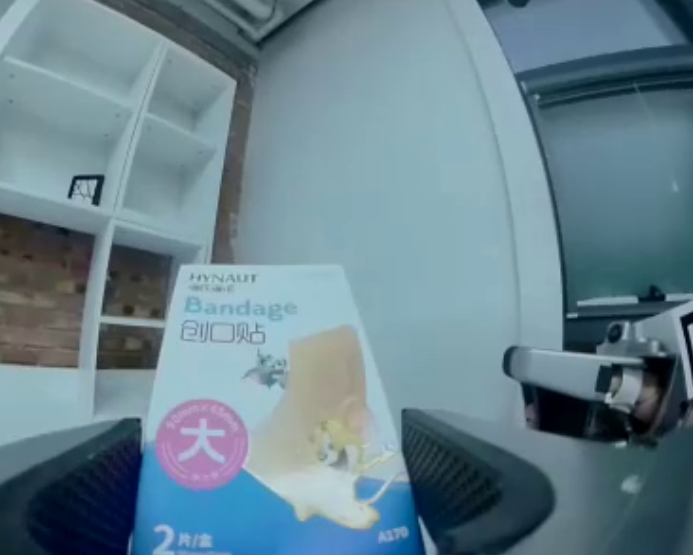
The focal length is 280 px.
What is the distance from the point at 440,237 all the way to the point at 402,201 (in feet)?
0.54

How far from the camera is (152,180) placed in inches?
32.64

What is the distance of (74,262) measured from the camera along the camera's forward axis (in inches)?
25.01

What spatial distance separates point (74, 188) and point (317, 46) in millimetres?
1274

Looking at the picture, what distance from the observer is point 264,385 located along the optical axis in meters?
0.10

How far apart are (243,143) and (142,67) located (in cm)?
63.0

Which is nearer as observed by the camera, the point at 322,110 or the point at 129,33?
the point at 129,33

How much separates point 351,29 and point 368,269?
1142 millimetres

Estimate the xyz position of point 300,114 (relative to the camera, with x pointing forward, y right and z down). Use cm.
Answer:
(117.1, -17.5, -72.7)

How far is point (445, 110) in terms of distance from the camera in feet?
2.83

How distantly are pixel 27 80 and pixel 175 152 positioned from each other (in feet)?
1.67

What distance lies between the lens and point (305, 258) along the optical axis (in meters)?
1.02

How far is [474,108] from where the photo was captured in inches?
32.15

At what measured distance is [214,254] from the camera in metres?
1.13

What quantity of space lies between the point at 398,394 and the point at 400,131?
0.82 metres

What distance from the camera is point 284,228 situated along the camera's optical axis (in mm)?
1097

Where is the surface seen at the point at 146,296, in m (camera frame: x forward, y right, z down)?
(0.851, -0.704, 0.068)

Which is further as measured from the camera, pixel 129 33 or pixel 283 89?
pixel 283 89

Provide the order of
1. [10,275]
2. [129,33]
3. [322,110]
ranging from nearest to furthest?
[10,275]
[129,33]
[322,110]

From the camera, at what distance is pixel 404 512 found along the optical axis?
87mm

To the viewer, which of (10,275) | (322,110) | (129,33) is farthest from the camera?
(322,110)

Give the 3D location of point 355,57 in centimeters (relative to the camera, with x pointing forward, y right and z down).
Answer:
(107.6, 8.5, -92.9)
